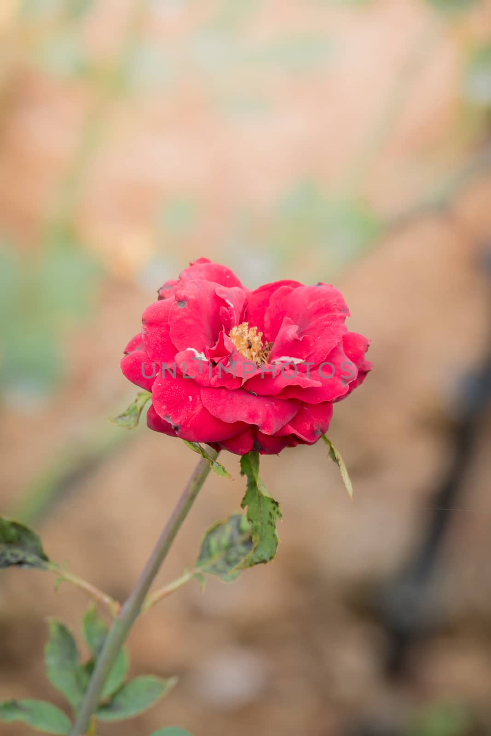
Give me the range from the camera to the rose petal seen at 249,408. -> About 294mm from the camera.
Checking: how far is the point at 307,328 from my camera right now? -> The point at 307,328 sits about 315mm away.
Tell me how far into the scene the rose bloom seen at 245,360 sits, measured from the camera. -> Roughly 305mm from the viewpoint.
Estimate how far from the lens the small green leaflet seen at 259,514 is. -> Somewhere near 306mm.
What is the distance between the camera and the point at 304,299? -> 319mm, roughly.
